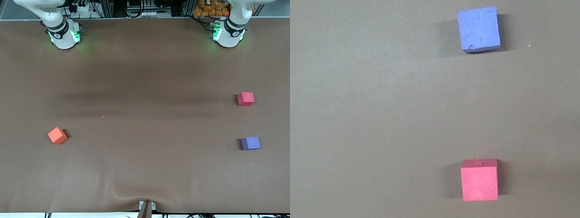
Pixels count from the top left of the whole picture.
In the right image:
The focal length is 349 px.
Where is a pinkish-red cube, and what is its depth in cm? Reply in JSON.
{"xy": [479, 181], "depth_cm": 59.4}
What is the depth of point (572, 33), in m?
0.594
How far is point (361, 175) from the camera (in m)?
0.659
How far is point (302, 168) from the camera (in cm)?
66.1
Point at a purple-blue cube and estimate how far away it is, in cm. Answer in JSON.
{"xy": [479, 30], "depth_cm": 54.3}
